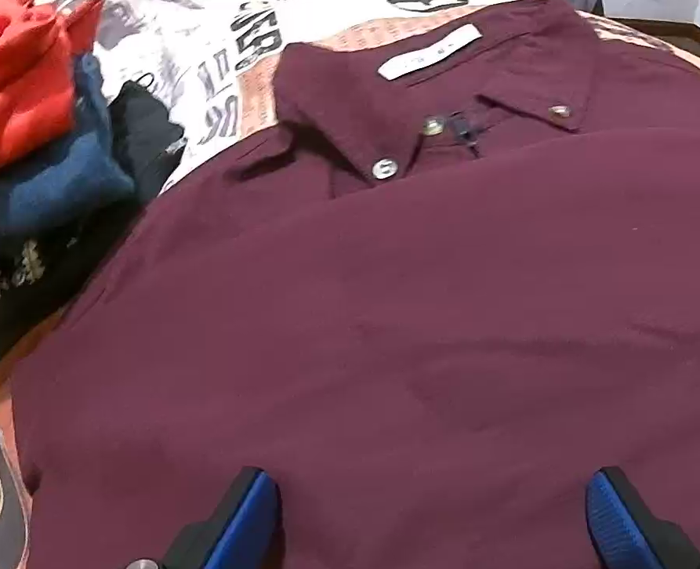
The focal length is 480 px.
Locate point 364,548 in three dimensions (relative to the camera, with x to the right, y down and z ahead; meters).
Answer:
(0.002, 0.067, 0.110)

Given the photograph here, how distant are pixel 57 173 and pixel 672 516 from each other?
288mm

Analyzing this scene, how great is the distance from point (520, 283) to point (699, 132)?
13.0cm

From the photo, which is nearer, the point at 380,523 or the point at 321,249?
the point at 380,523

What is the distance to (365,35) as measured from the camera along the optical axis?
0.30m

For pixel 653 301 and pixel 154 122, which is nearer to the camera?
pixel 653 301

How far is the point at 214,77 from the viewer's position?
345 millimetres

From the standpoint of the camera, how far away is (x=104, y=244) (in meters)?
0.26

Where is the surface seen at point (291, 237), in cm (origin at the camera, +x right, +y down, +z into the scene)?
(-2.4, -1.9, 19.8)

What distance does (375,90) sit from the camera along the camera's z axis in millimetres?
220

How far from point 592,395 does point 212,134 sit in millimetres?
279

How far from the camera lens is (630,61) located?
0.23 m

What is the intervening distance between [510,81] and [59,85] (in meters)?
0.23

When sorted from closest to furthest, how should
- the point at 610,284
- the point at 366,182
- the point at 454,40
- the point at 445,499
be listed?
the point at 445,499 < the point at 610,284 < the point at 366,182 < the point at 454,40

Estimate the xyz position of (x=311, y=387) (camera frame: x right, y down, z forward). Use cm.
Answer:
(-1.2, 3.1, 14.6)

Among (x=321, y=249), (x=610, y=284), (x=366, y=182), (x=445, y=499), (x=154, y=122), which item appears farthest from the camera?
(x=154, y=122)

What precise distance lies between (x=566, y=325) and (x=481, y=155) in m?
0.10

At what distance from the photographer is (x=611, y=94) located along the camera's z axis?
0.21 metres

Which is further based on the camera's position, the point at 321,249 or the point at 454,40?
the point at 454,40

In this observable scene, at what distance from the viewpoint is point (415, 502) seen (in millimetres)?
112

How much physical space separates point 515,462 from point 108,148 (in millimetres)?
254

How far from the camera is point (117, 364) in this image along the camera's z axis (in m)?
0.19

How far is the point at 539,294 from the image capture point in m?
0.14
